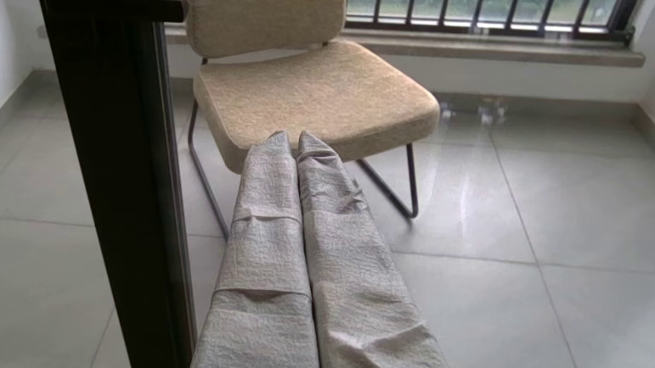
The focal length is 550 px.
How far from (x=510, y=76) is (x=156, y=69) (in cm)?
190.8

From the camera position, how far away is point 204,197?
175.4cm

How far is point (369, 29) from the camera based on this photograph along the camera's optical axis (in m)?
2.184

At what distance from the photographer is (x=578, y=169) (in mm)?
2034

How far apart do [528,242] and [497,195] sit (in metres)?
0.206

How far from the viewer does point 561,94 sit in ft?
7.484

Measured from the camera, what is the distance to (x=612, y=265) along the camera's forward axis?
5.636 feet

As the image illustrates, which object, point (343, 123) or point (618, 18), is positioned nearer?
point (343, 123)

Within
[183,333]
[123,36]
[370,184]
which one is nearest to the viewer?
[123,36]

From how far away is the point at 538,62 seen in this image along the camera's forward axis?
2192mm

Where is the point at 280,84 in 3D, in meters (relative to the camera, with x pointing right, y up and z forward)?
(-0.144, 0.289, 1.628)

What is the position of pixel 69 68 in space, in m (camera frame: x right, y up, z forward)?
(-0.243, 0.109, 0.493)

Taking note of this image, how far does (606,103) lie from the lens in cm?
231.2

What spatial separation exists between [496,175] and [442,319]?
656 mm

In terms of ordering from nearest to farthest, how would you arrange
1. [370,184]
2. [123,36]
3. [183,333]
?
[123,36] → [183,333] → [370,184]

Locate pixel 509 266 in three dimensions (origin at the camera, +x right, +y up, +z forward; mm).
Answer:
(507, -239, 1678)

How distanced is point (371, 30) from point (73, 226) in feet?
4.317

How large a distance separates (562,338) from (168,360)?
108.7cm

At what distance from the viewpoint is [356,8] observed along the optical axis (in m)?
2.167

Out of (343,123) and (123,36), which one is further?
(343,123)

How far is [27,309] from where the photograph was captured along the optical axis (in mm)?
1379

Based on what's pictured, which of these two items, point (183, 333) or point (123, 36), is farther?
point (183, 333)

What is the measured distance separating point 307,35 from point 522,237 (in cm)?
90.8
